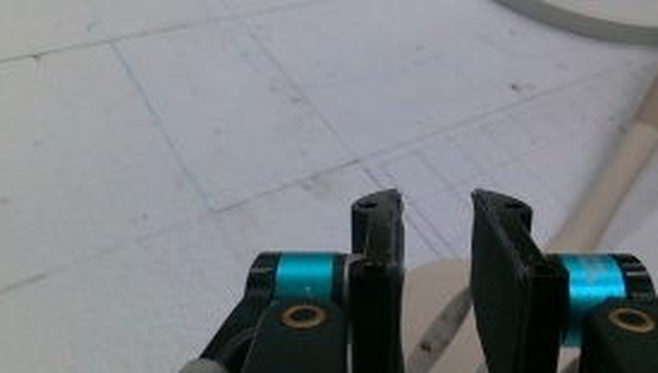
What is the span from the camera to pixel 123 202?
7.82 inches

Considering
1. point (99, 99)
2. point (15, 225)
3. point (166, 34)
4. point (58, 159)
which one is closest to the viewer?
point (15, 225)

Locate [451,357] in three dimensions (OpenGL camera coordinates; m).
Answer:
(0.040, -0.056, -0.165)

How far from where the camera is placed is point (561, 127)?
24.6 centimetres

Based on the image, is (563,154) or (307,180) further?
(563,154)

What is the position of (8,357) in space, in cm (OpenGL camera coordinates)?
(-9.1, -4.9, -15.6)

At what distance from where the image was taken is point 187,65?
26.0cm

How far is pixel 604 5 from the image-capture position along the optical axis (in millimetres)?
316

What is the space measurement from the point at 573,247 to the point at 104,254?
0.556ft

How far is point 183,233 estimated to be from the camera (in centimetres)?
19.0

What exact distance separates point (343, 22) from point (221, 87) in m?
0.089

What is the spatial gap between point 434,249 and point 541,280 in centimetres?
11.8

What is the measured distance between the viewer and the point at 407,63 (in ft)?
0.902

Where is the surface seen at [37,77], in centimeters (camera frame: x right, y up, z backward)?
(-12.9, 4.8, -24.7)

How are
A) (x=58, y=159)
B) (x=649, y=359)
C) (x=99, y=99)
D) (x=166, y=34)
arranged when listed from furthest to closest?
(x=166, y=34), (x=99, y=99), (x=58, y=159), (x=649, y=359)

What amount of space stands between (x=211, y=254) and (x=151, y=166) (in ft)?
0.168

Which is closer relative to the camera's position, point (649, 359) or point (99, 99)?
point (649, 359)

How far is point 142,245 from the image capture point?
185mm

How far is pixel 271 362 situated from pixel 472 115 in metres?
0.207

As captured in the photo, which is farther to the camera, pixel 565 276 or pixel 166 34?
pixel 166 34

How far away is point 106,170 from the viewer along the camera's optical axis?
20.9 cm

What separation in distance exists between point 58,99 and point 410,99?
156mm

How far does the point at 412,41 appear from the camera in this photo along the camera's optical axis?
0.953ft
